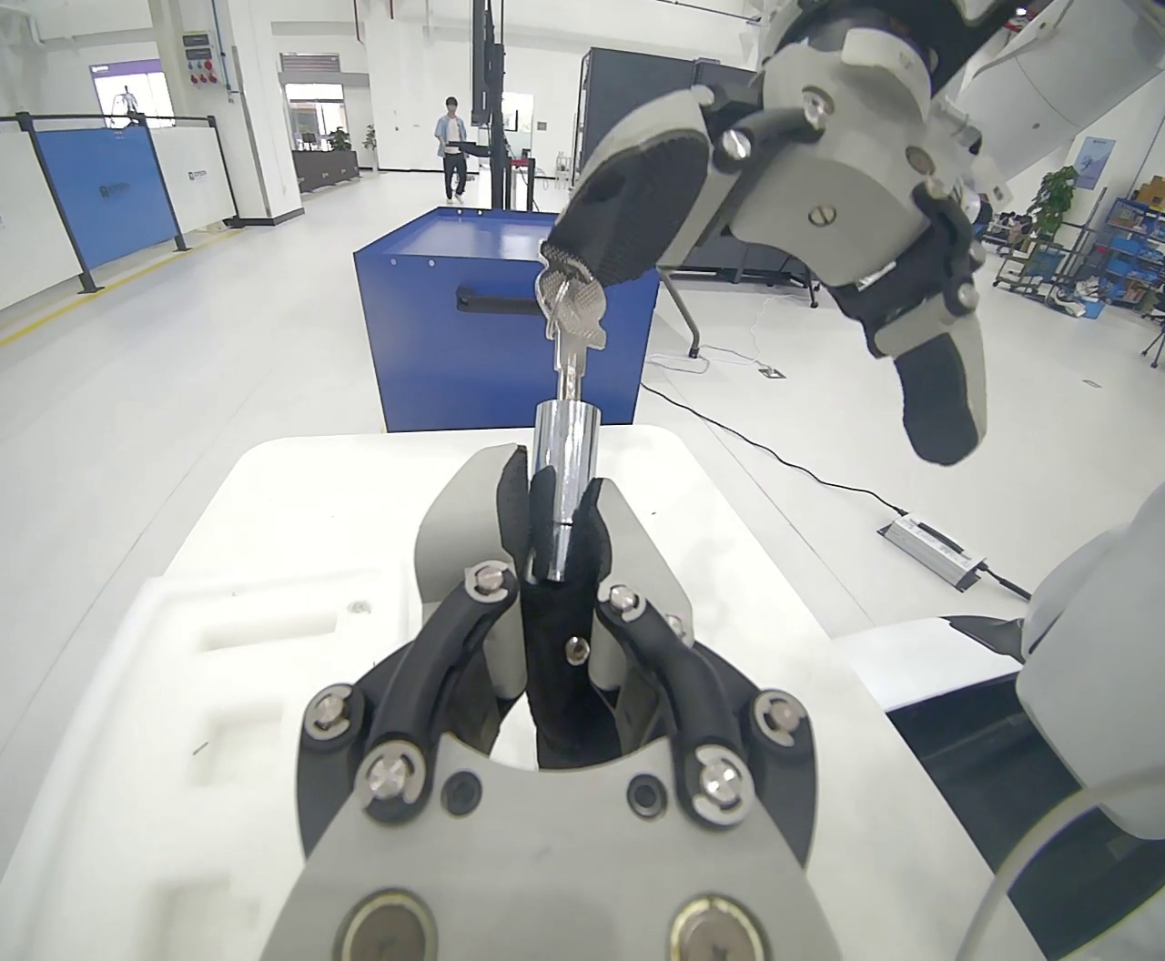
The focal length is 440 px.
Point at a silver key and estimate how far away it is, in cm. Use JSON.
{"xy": [573, 319], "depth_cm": 13.2}
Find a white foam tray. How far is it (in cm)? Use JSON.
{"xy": [183, 637], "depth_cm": 30.9}
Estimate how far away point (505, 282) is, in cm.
57.9
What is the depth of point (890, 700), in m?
0.597
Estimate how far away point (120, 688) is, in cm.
27.3
